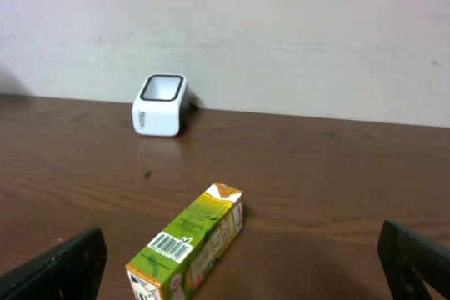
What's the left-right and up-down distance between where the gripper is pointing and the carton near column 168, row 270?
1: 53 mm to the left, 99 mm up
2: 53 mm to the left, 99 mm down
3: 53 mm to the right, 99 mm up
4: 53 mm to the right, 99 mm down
2
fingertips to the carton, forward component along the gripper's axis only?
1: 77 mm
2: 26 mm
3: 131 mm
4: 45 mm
1
